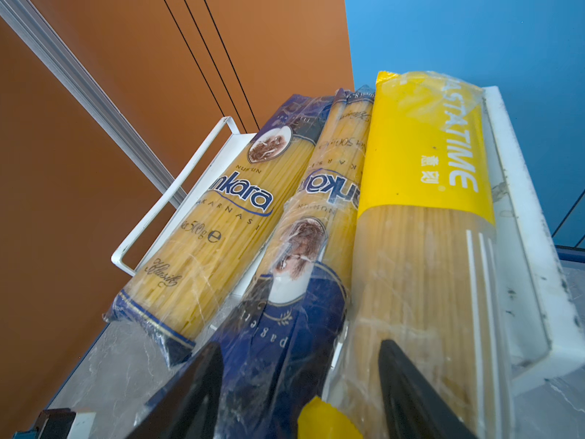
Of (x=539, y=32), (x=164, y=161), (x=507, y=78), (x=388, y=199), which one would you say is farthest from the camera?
(x=164, y=161)

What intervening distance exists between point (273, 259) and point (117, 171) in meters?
0.717

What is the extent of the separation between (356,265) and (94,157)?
2.447ft

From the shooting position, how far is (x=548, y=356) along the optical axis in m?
0.096

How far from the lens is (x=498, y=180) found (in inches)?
6.08

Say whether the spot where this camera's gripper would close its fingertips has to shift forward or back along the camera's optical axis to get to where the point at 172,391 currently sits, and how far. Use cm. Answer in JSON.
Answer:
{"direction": "back", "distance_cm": 2.5}

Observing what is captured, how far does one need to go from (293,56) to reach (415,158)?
299 millimetres

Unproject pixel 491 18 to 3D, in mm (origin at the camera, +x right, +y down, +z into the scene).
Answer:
(213, -202, 248)

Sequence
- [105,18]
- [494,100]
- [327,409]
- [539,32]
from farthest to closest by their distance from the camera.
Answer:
[105,18], [539,32], [494,100], [327,409]

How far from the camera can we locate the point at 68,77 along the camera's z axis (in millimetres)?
558

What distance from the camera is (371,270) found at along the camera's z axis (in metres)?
0.122

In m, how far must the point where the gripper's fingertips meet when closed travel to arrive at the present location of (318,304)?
0.034

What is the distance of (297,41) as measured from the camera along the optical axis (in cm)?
34.7

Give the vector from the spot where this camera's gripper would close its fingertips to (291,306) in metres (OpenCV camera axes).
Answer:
(-0.004, -0.007, 0.030)

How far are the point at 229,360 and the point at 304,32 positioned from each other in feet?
1.230

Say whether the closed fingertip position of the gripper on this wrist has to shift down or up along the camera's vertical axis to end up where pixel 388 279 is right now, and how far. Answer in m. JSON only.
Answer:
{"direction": "up", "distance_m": 0.022}

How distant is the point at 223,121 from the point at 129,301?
0.222 meters

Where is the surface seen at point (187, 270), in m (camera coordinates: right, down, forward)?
(-0.070, 0.032, 0.169)

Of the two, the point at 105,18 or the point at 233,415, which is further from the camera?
the point at 105,18

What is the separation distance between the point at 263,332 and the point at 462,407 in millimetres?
83

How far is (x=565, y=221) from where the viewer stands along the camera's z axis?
1.259 ft

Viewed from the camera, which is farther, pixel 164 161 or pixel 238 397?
pixel 164 161

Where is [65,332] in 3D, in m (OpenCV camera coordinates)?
(-0.551, 0.258, 0.636)

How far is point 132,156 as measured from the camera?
2.322ft

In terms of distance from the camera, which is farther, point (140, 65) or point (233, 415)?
point (140, 65)

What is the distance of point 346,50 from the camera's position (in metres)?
0.330

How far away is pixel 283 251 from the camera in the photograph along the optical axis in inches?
5.88
